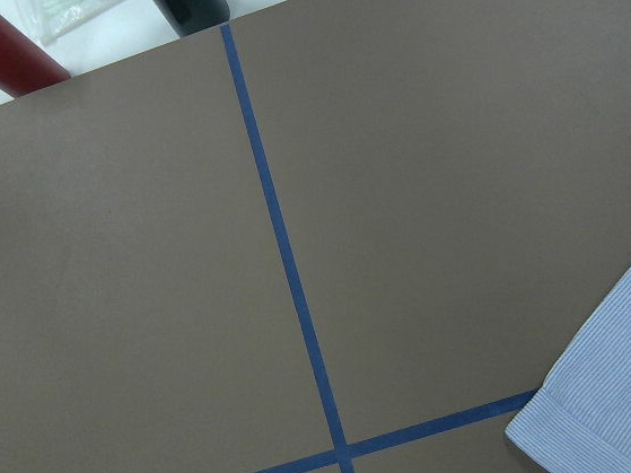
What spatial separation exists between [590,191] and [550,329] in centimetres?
11.5

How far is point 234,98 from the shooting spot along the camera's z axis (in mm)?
485

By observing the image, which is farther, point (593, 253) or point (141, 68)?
point (141, 68)

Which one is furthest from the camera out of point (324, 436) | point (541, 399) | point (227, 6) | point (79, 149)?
point (227, 6)

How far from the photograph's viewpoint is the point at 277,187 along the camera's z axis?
18.04 inches

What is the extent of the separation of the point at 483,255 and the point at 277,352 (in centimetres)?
18.3

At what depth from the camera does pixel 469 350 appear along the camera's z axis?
15.81 inches

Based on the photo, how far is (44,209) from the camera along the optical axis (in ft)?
1.618

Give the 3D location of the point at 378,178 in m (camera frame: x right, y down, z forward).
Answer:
(0.054, -0.049, 0.444)

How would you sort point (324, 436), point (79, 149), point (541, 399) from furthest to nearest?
point (79, 149) → point (324, 436) → point (541, 399)

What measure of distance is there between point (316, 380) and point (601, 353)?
0.214 meters

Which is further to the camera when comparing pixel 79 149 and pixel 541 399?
pixel 79 149

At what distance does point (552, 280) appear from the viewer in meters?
0.402

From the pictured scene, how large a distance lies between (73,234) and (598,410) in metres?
0.454

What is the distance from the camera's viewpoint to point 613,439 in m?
0.366

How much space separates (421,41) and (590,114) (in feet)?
0.514

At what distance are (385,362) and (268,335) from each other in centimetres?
9.7

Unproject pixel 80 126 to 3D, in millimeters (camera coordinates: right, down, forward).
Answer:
(-225, -105, 507)

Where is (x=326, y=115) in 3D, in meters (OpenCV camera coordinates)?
(0.010, -0.108, 0.465)

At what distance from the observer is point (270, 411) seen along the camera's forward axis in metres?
0.417

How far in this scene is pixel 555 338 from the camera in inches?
15.46

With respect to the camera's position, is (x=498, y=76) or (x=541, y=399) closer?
(x=541, y=399)

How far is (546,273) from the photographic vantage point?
1.326 feet
